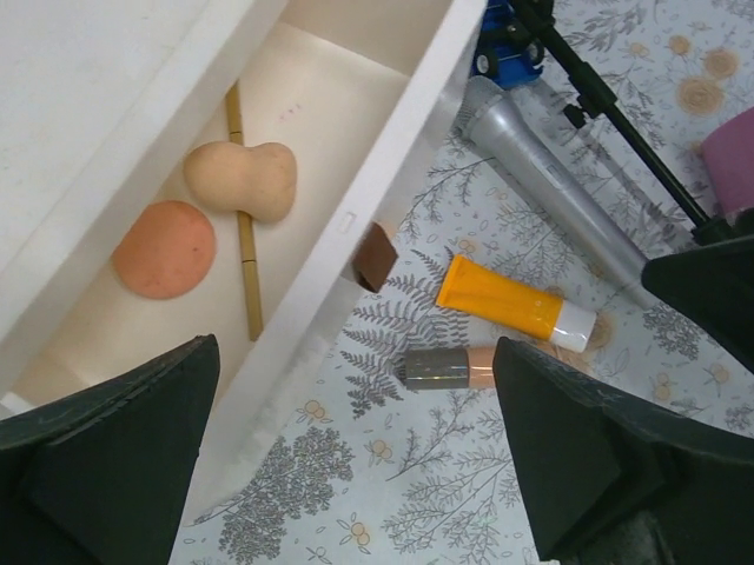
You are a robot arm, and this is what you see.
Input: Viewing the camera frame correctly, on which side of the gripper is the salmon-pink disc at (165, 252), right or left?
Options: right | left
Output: left
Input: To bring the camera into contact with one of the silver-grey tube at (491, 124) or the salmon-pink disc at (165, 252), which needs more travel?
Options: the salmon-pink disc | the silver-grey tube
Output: the silver-grey tube
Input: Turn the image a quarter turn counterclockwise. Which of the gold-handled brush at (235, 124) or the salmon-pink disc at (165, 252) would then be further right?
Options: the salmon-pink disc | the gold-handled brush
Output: the salmon-pink disc
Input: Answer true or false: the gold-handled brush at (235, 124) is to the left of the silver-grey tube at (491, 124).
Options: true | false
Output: true
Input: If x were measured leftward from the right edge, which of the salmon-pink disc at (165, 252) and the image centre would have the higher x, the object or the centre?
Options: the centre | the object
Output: the object
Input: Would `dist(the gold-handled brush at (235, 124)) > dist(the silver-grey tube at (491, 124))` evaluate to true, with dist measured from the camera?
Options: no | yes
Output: no
